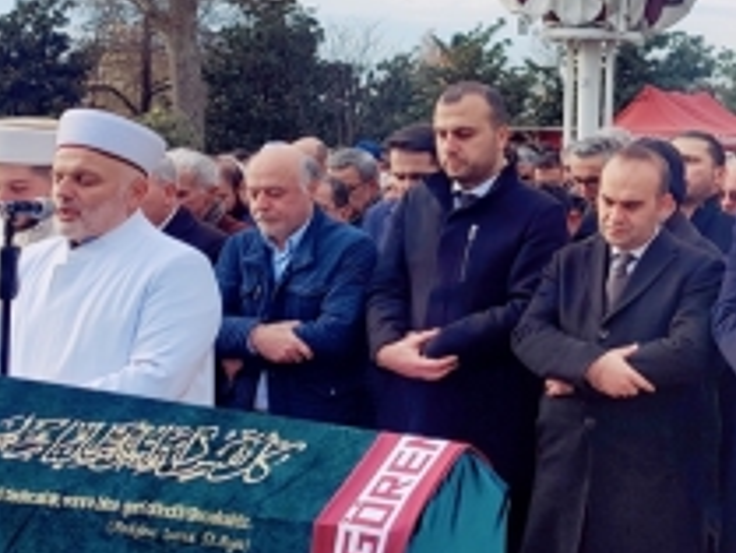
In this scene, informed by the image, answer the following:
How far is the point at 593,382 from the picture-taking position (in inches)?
178

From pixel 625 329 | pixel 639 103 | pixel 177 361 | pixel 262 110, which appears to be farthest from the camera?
pixel 262 110

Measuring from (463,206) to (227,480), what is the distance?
7.73 feet

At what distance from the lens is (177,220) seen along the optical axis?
240 inches

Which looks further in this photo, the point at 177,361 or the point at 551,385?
the point at 551,385

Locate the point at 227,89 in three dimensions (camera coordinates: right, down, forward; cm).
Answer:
(-237, -322, 2864)

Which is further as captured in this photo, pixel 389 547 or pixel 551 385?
pixel 551 385

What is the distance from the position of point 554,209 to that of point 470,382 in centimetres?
60

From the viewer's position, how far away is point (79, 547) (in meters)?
2.91

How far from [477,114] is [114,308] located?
1.51 metres

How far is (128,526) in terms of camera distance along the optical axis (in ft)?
9.48

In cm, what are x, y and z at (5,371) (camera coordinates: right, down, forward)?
(-81, 22, 383)

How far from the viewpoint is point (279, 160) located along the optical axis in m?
5.44

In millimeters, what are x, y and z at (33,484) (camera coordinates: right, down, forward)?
(-588, 371, 3016)

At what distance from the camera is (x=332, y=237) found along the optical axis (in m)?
5.40

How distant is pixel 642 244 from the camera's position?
4664mm

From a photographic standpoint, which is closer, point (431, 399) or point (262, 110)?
point (431, 399)

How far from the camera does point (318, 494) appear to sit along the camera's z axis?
9.24ft

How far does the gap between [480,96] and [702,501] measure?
1445mm

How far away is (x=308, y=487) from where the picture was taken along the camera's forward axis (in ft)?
9.33

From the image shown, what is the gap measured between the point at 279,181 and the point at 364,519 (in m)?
2.79

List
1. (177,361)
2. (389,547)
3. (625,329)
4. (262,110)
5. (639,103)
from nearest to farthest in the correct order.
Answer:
(389,547) → (177,361) → (625,329) → (639,103) → (262,110)

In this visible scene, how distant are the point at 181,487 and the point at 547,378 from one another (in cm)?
193
